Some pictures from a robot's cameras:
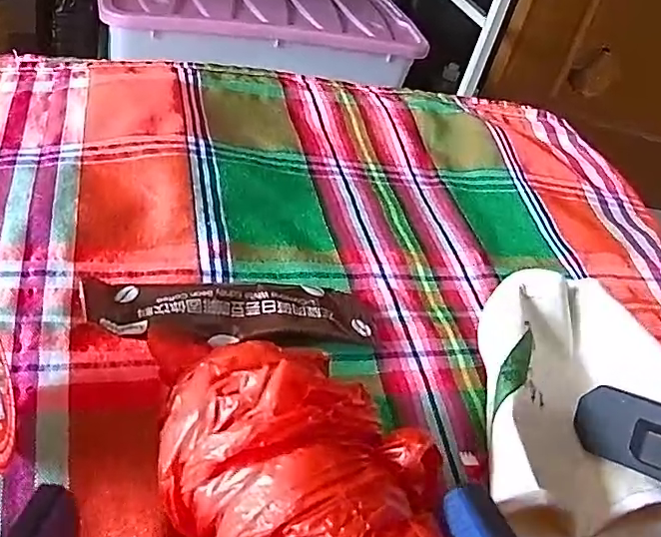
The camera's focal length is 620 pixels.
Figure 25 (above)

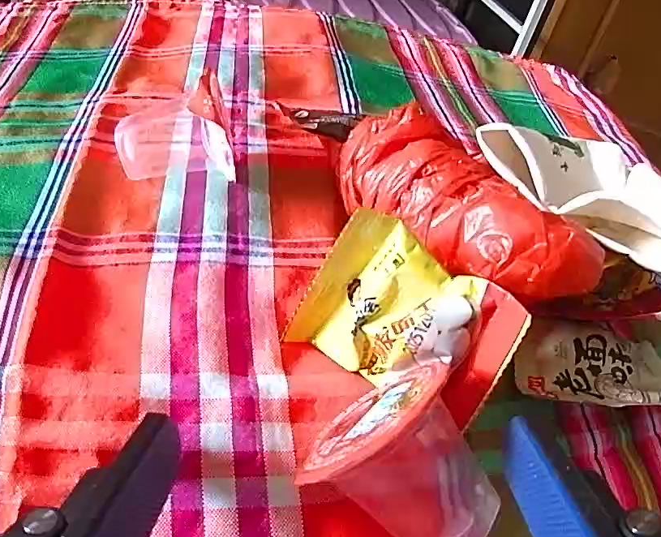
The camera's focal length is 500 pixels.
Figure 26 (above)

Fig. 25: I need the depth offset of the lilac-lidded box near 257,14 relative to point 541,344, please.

729 mm

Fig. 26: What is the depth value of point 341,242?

134 mm

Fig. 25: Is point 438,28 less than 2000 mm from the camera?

Yep

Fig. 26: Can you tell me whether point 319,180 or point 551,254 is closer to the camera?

Point 551,254

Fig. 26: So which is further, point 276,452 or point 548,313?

Point 548,313

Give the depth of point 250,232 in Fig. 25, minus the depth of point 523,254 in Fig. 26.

96 mm

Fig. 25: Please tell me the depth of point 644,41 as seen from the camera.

1135 mm

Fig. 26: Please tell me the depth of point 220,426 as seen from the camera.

128 mm

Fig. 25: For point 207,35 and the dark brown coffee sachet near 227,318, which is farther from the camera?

Point 207,35

